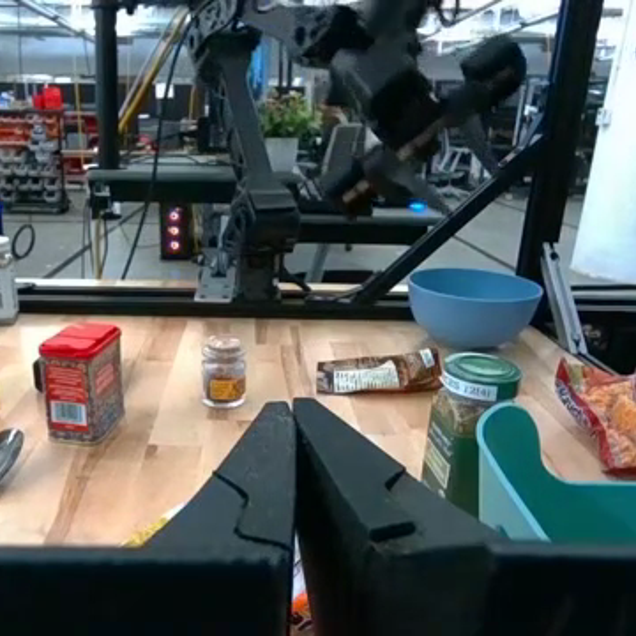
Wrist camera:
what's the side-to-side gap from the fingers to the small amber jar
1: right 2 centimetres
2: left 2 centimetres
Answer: 2: left 2 centimetres
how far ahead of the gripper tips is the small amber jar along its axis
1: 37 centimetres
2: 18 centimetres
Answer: 1: 37 centimetres
